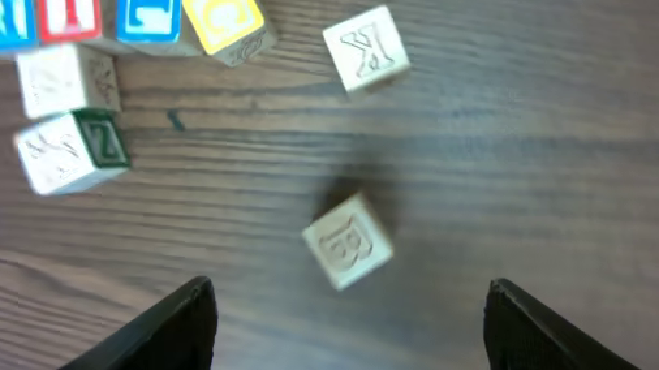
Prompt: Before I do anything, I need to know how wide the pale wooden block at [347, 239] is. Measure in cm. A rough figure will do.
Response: 3

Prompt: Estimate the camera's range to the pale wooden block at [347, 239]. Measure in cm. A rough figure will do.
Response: 18

